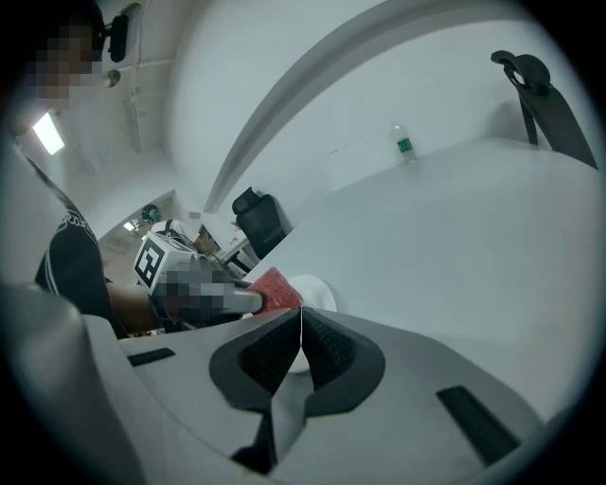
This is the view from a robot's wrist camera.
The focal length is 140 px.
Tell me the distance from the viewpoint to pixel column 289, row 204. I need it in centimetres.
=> 124
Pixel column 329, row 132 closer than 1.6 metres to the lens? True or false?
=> true
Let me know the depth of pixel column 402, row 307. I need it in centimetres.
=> 13
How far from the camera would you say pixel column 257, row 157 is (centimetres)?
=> 110
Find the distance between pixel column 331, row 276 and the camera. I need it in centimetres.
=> 24
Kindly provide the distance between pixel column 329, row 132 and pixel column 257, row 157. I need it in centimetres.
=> 67
